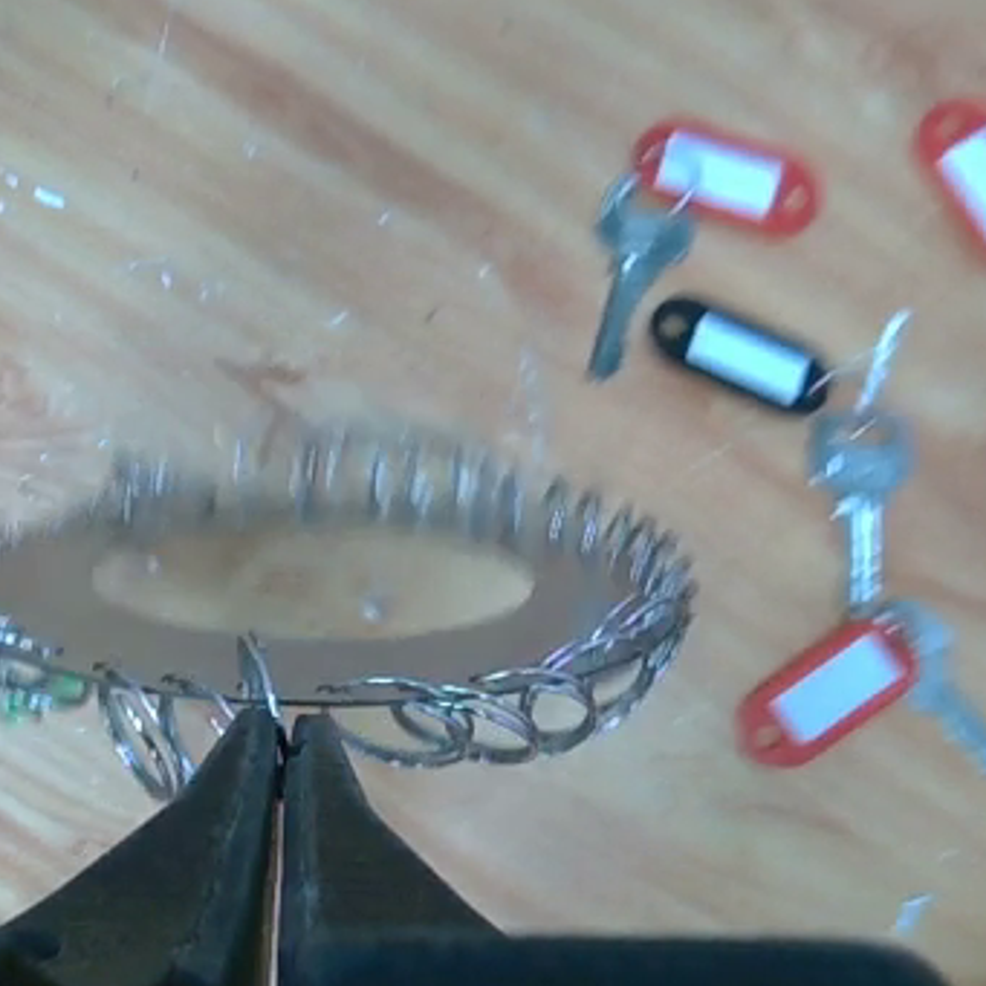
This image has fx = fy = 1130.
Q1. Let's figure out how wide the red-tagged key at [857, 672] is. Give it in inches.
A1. 0.9 inches

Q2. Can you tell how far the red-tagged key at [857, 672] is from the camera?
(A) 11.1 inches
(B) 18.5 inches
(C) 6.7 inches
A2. A

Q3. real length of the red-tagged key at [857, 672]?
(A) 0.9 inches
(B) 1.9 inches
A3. B

